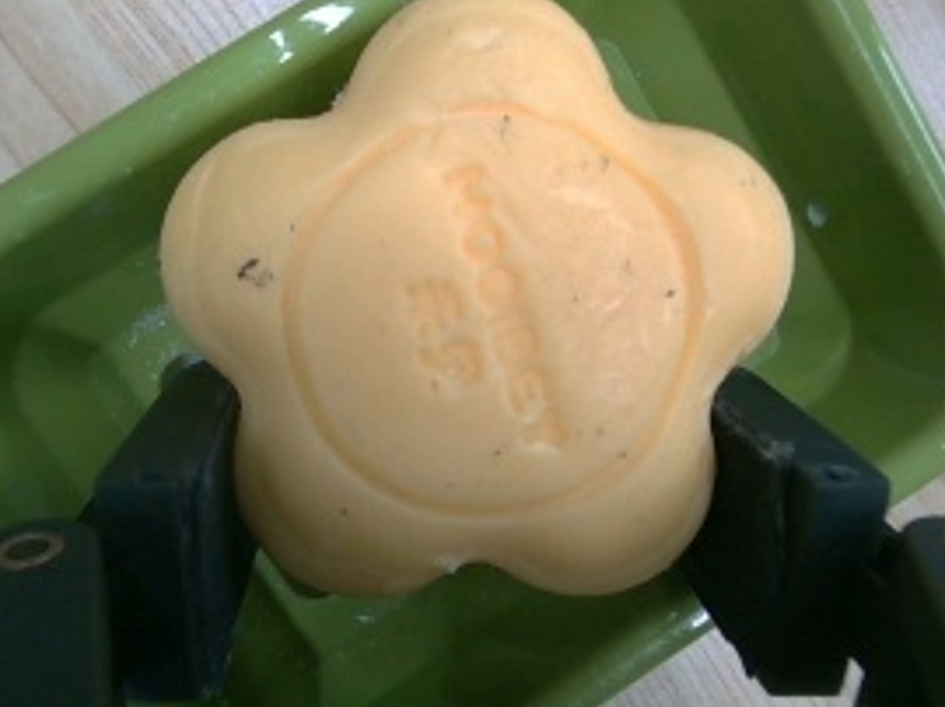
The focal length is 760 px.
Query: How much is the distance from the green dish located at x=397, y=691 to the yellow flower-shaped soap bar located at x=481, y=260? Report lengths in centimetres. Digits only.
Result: 7.4
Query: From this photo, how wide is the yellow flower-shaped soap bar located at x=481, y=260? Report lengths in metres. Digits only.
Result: 0.051
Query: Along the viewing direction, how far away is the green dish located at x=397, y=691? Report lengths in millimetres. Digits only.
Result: 107
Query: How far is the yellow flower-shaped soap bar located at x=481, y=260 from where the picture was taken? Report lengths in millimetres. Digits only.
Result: 55
